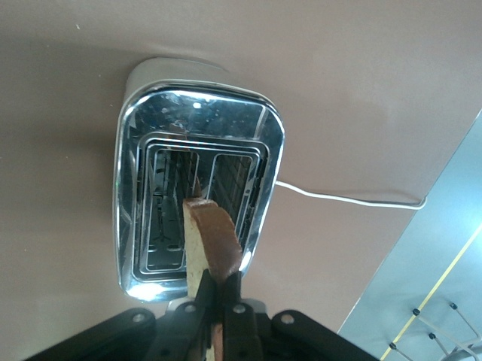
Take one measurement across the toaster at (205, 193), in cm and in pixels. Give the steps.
Real span ≈ 15.4 cm
Edges: (114, 188), (270, 198)
Span in pixels = √((270 − 114)² + (198 − 188)²) = 156 px
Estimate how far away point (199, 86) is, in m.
0.241
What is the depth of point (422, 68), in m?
0.509
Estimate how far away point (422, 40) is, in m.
0.483
